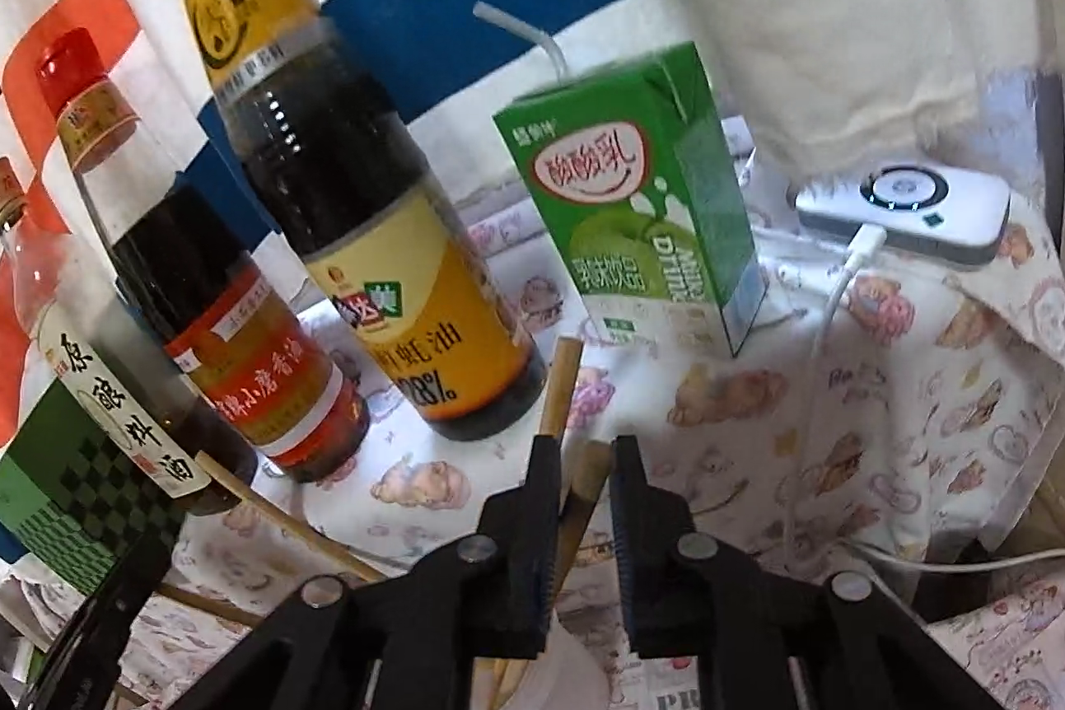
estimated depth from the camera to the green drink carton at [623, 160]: 14.9 cm
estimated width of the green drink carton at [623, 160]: 7.0 cm
